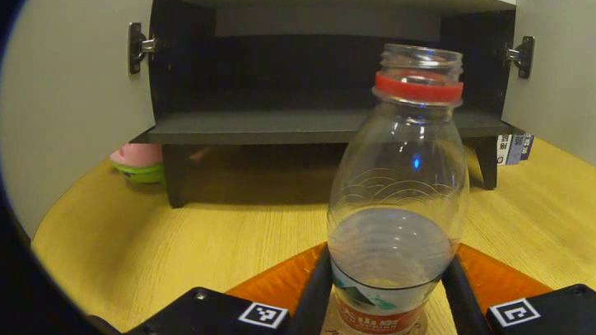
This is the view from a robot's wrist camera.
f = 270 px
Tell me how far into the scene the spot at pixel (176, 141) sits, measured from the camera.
31.6 cm.
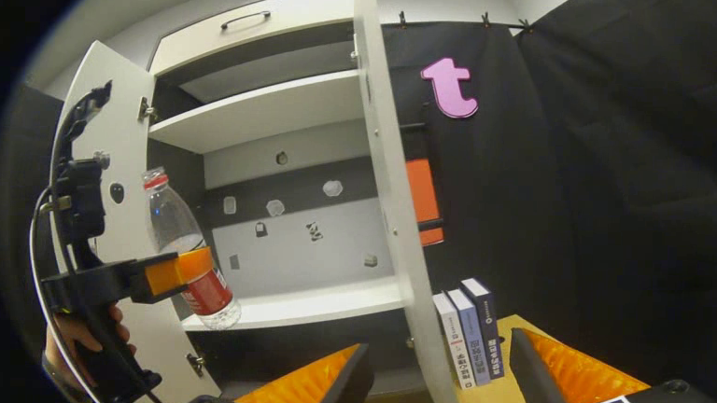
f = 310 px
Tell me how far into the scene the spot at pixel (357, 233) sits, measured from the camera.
84.6 cm.
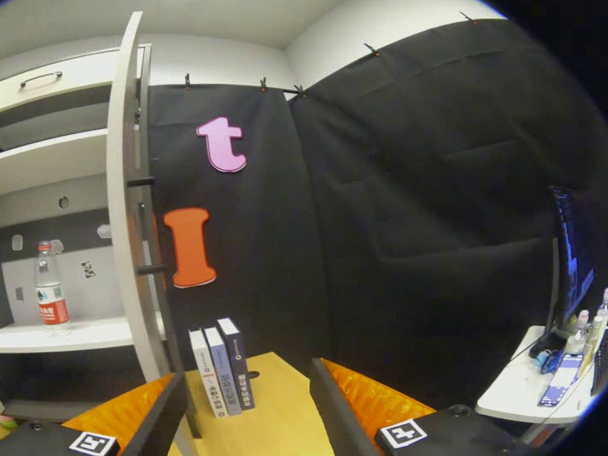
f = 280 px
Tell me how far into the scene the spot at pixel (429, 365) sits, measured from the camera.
87.2 cm.
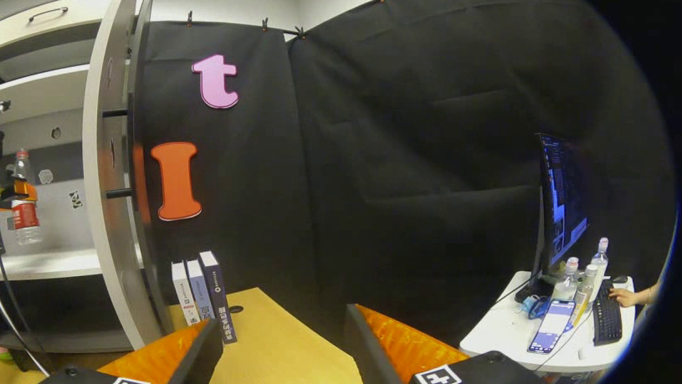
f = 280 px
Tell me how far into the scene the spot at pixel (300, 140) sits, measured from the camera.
129.7 cm.
